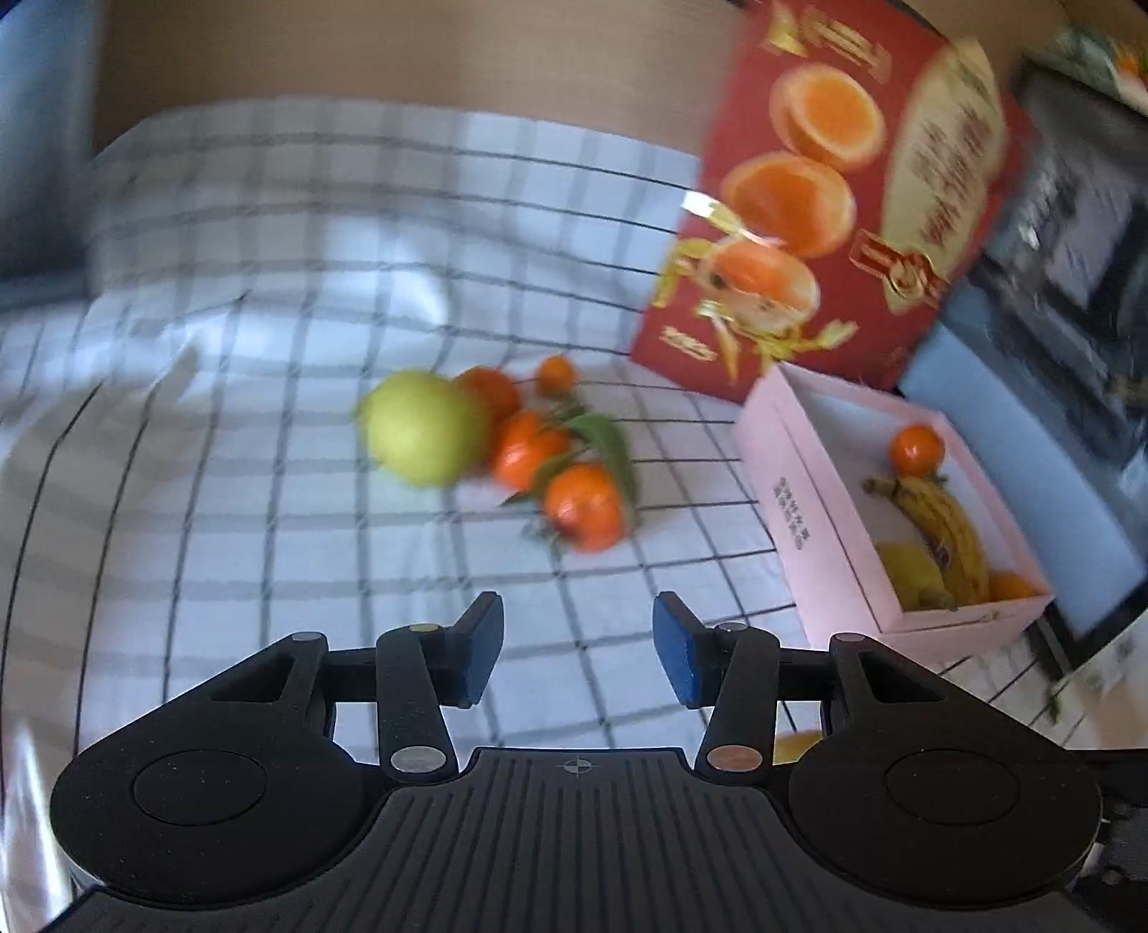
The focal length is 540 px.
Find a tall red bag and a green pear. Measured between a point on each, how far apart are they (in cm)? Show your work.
Tall red bag: pixel (867, 143), depth ≈ 26.7 cm
Green pear: pixel (424, 425), depth ≈ 24.3 cm
Offset across the image ≈ 32.9 cm
Depth offset = 26.7 − 24.3 = 2.4 cm
Straight-line distance = √(offset across the image² + depth offset²) = √(32.9² + 2.4²) = 33.0 cm
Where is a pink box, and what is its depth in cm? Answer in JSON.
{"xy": [811, 435], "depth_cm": 29.1}
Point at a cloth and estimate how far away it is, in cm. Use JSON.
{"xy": [197, 507], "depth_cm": 22.5}
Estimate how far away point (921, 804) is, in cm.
4.5
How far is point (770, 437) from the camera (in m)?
0.329
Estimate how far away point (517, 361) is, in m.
0.362
